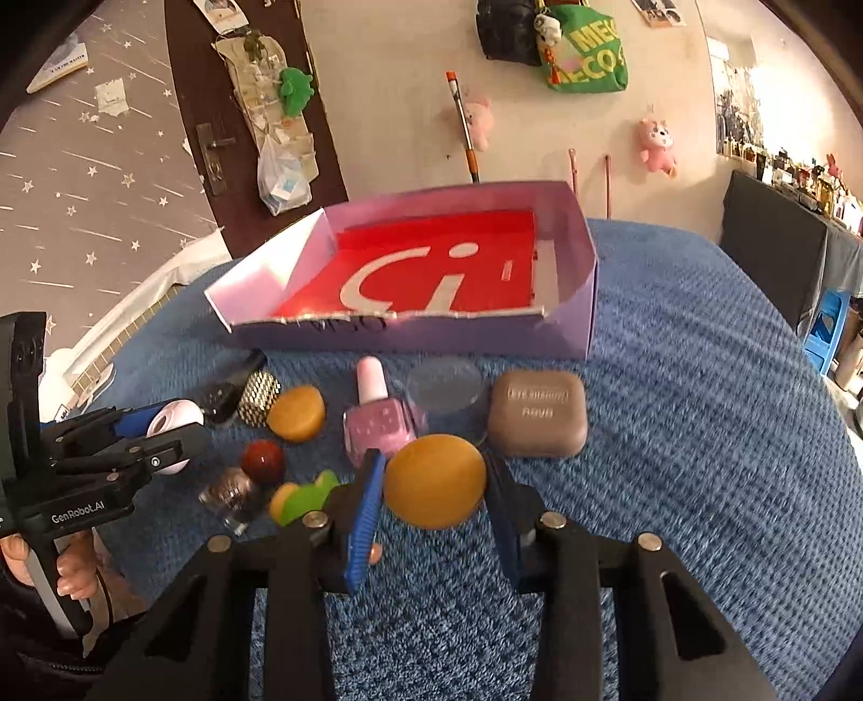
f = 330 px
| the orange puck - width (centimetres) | 3.3 |
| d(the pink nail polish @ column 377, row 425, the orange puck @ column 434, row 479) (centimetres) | 6.6 |
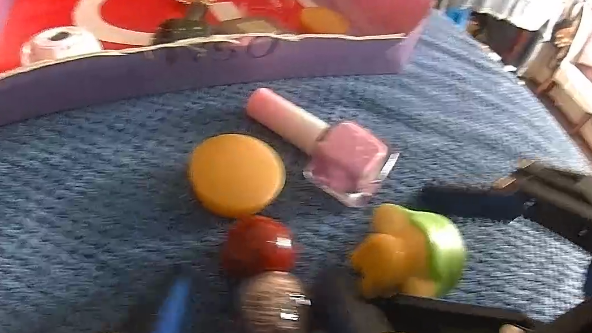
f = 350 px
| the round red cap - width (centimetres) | 2.5 |
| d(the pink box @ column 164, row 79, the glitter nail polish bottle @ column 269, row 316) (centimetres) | 12.9 |
